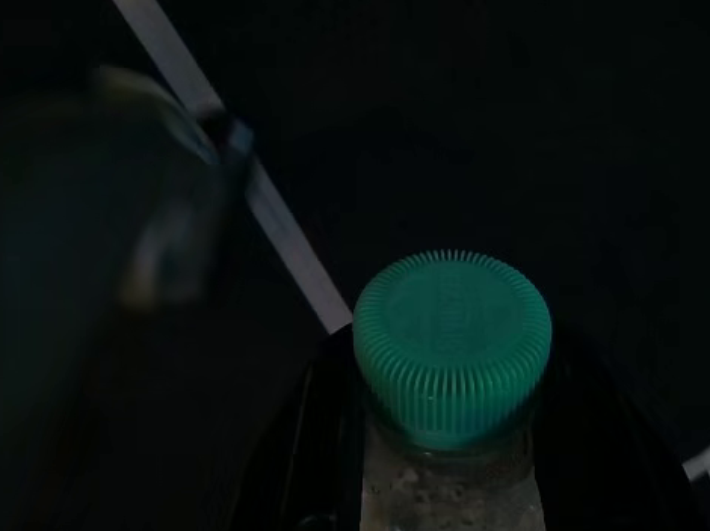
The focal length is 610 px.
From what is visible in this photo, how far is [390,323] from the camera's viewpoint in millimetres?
86

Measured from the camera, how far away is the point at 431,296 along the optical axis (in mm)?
90

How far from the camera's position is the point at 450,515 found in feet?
0.317

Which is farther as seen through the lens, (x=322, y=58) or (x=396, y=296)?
(x=322, y=58)

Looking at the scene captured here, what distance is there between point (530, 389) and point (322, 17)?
0.516 m

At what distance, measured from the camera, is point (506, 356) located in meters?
0.081

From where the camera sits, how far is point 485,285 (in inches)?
3.59

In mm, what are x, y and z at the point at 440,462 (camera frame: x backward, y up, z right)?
(-89, -28, 12)

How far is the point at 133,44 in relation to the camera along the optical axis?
1.748 feet

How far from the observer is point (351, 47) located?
1.781 ft

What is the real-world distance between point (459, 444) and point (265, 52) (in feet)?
1.690

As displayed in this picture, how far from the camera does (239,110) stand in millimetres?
551

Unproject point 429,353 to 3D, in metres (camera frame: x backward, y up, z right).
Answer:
(-0.081, -0.012, 0.010)

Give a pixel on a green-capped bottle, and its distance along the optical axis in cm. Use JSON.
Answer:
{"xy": [450, 373], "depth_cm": 8.0}

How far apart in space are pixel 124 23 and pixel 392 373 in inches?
21.38

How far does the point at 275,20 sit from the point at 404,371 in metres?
0.518

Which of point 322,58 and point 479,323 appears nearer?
point 479,323
